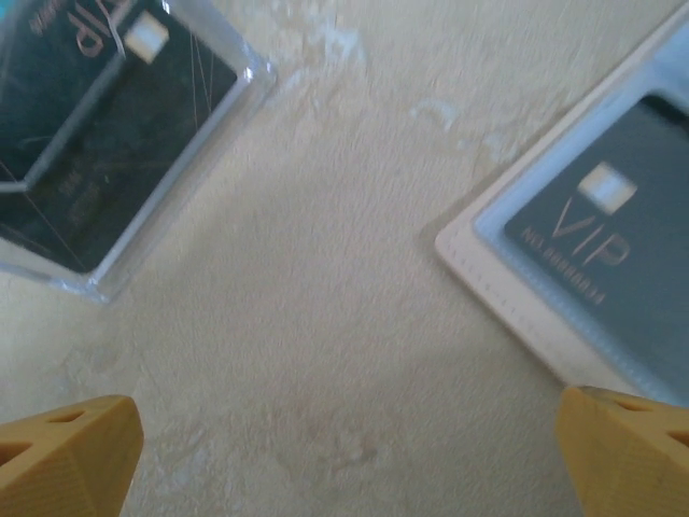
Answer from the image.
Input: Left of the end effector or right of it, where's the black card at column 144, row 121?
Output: Left
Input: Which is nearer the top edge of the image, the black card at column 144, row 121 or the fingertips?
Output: The black card at column 144, row 121
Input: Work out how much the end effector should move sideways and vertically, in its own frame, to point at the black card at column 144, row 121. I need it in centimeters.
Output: 6.4 cm left, 5.2 cm up
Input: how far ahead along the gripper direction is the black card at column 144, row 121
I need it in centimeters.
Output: 6.8 cm
